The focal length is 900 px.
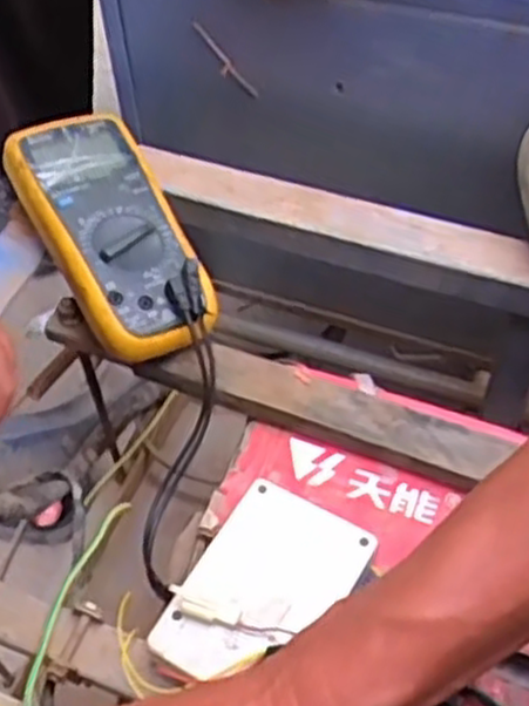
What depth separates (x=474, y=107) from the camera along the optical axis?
0.60 meters

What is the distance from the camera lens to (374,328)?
2.634ft

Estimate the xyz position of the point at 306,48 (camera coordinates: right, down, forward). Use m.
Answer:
(0.028, -0.204, 0.599)

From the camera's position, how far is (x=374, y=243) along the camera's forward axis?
599mm

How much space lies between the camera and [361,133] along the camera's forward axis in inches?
25.69

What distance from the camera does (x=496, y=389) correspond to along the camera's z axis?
69.9 centimetres

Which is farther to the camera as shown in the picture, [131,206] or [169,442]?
[169,442]

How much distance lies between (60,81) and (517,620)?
0.85 metres

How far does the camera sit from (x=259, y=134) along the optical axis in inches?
26.90

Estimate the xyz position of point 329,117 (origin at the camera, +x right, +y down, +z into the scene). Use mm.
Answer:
(47, -171, 650)

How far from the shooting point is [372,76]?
603 mm

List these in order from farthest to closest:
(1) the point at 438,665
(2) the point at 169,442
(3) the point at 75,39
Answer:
1. (3) the point at 75,39
2. (2) the point at 169,442
3. (1) the point at 438,665

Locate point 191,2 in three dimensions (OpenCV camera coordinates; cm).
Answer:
(-4.9, -23.4, 59.8)

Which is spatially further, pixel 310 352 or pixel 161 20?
pixel 310 352

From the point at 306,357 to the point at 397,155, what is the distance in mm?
208

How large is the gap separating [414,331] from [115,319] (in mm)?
341

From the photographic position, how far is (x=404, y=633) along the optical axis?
1.059 ft

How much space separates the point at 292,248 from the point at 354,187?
0.11 meters

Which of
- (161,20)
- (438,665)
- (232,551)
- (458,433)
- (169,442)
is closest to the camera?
(438,665)

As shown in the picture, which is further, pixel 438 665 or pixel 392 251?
pixel 392 251

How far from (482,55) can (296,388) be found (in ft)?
0.78

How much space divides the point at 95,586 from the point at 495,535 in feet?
1.52

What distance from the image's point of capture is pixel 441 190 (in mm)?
681
